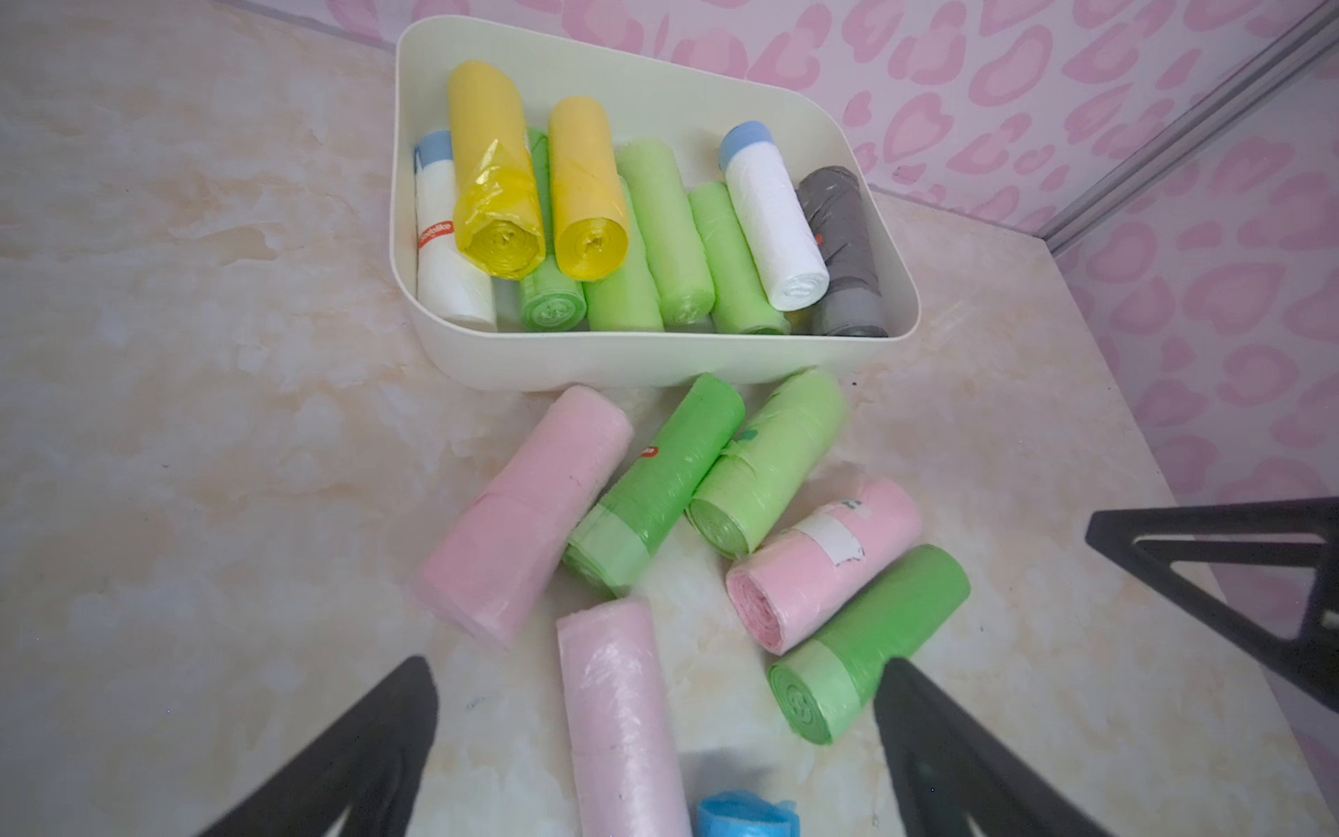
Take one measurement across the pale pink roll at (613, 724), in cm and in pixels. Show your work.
Real size ≈ 4.6 cm
Opposite edges: (569, 732), (668, 716)
Size in the image = √((668 − 569)² + (732 − 716)²) = 100 px
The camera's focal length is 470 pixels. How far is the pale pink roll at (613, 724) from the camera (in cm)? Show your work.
Distance from the camera = focal length × real size ÷ size in the image = 470 × 4.6 ÷ 100 = 21.6 cm
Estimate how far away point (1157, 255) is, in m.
0.559
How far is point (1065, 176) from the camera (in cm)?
58.3
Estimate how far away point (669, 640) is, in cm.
27.5
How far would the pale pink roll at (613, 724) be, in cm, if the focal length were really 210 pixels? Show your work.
Distance from the camera = focal length × real size ÷ size in the image = 210 × 4.6 ÷ 100 = 9.7 cm
